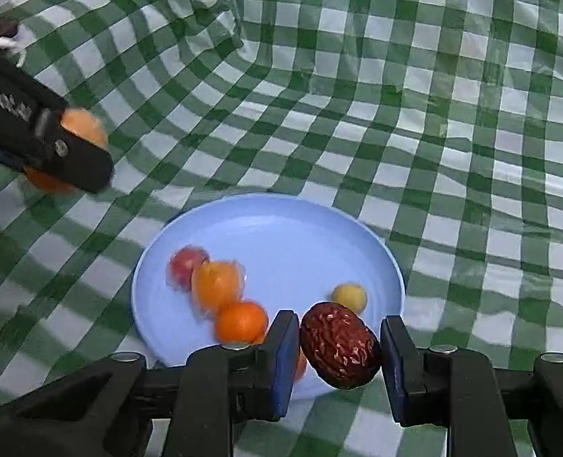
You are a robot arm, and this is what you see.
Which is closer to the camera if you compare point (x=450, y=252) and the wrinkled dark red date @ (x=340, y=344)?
the wrinkled dark red date @ (x=340, y=344)
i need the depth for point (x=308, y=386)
31.3 cm
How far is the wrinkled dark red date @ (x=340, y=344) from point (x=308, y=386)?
19.5 cm
